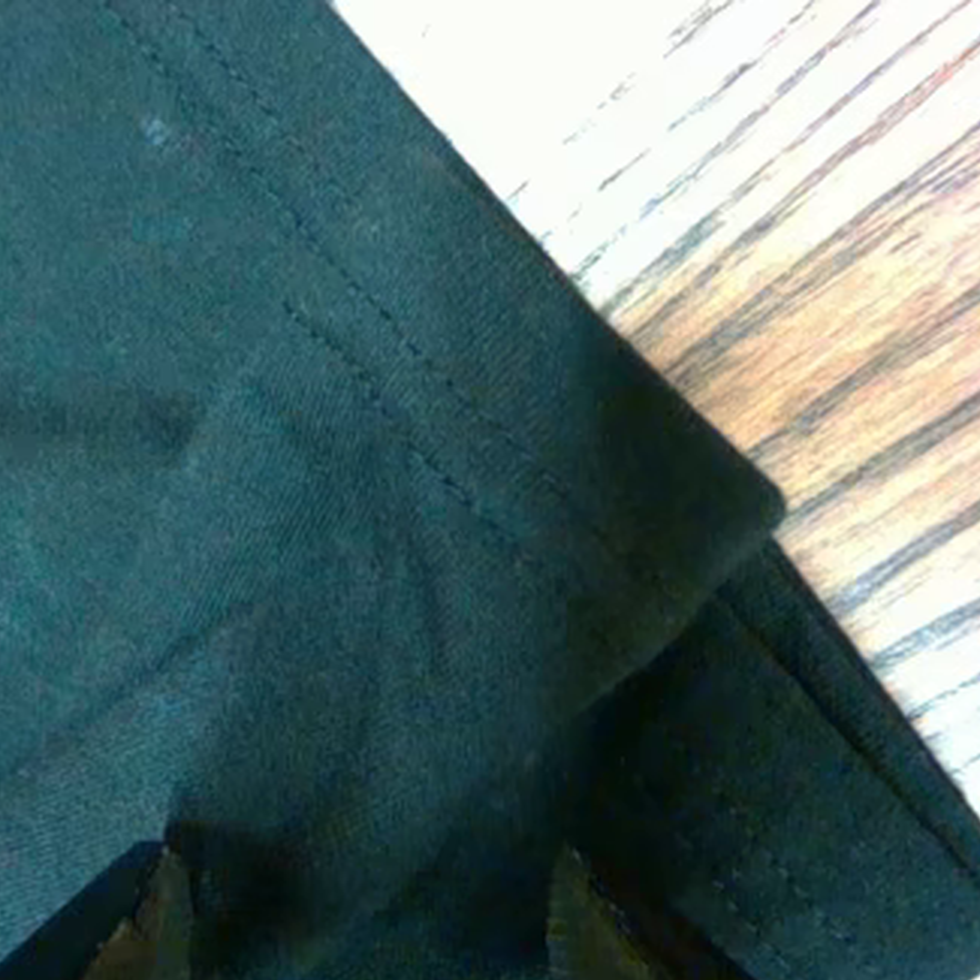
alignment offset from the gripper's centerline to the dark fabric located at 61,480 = Left: 39 mm, up: 26 mm
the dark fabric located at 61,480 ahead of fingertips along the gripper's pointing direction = 44 mm
